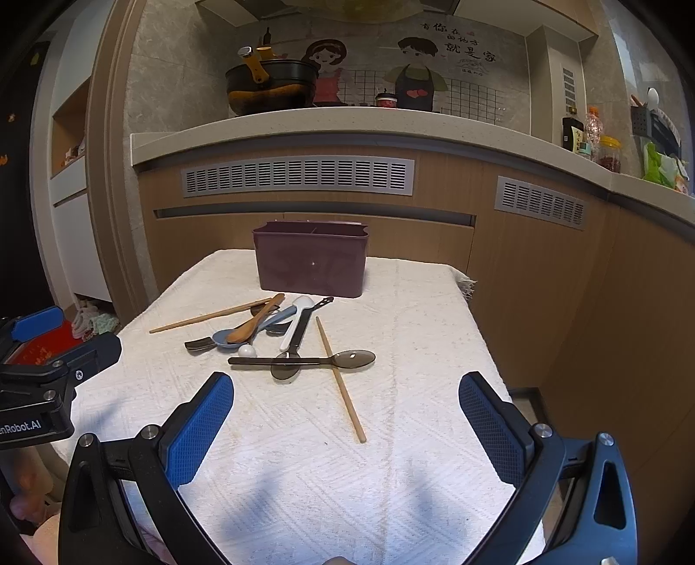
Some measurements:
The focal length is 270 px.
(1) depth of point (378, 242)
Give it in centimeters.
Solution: 59.8 centimeters.
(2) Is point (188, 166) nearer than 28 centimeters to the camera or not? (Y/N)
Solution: N.
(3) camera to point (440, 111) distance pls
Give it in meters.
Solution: 0.860 meters.
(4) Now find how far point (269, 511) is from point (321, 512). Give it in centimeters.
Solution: 3.9 centimeters.
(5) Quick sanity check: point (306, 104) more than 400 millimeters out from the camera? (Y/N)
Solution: Y.
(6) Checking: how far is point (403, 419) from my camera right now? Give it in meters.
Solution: 0.233 meters.
